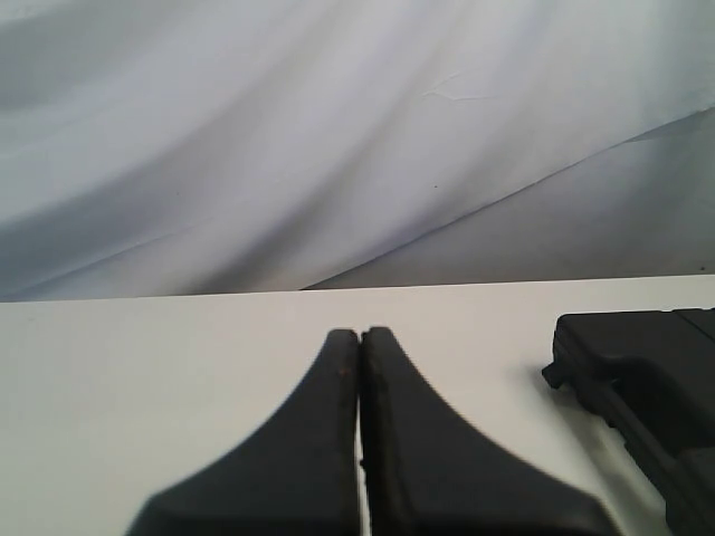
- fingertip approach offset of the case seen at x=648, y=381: 27.0 centimeters
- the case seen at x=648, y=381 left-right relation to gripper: Right
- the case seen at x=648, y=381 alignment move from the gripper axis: 22.8 centimeters right, 18.3 centimeters down
